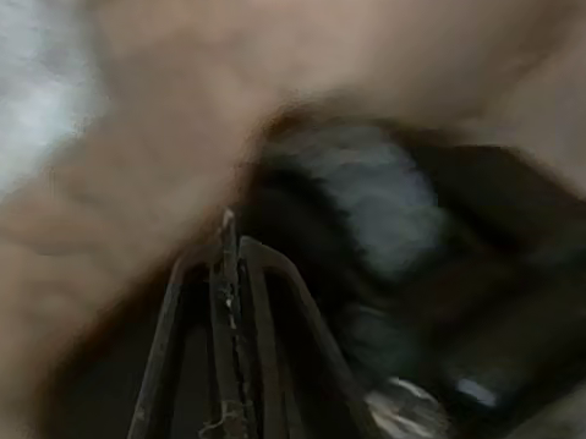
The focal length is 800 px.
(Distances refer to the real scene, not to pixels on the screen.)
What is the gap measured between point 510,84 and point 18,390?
0.486 meters

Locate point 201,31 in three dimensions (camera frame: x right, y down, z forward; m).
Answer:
(-0.051, -0.099, 0.431)

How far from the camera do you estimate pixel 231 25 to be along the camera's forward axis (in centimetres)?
44.2

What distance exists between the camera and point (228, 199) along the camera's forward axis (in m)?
0.567

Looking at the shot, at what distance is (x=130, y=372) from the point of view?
1.763ft

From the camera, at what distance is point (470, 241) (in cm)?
47.5

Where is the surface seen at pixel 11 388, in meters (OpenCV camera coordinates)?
(-0.211, 0.127, 0.558)

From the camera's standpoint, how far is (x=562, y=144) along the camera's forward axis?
92.7cm

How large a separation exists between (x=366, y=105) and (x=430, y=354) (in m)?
0.244

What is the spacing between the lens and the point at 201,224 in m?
0.567

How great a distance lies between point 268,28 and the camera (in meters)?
0.467

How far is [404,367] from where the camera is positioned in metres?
0.403

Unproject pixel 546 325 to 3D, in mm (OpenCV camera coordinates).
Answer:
(123, 55, 414)

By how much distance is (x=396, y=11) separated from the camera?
0.538 meters
